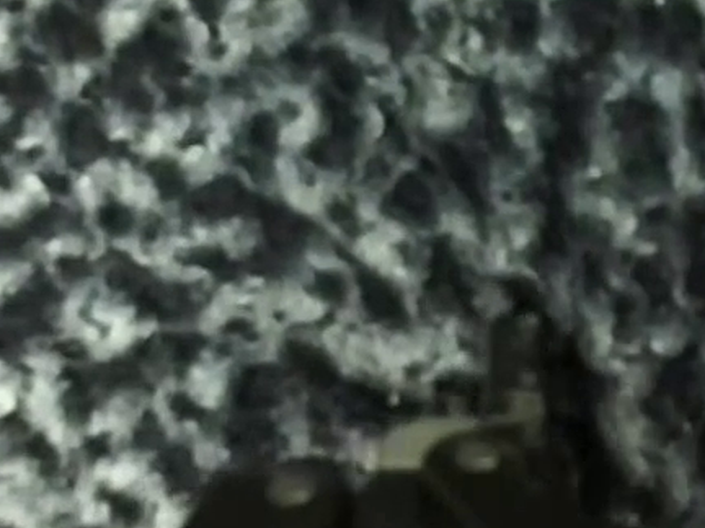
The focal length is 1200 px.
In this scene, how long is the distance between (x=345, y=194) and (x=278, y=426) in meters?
0.03

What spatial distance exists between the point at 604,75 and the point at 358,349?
0.05m

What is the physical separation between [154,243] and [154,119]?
16 millimetres

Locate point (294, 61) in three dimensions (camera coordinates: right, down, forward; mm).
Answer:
(-7, -27, 159)

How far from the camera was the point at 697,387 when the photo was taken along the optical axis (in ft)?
0.47

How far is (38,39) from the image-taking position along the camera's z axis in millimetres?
167

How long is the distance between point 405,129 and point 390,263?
0.02 metres

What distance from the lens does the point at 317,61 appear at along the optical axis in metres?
0.16

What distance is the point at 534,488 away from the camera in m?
0.12

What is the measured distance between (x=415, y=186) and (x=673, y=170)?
0.03 metres

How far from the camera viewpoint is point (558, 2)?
0.487ft

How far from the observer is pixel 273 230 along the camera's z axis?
0.16 m

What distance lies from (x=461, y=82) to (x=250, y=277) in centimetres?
3.7

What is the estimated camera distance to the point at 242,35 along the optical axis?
0.526 ft

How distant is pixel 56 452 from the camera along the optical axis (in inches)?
6.24

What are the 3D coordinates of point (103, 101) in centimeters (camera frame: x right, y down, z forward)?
(-3.2, -2.2, 16.5)

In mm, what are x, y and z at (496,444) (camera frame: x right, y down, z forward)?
(15, 19, 124)

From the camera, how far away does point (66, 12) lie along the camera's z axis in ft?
0.55
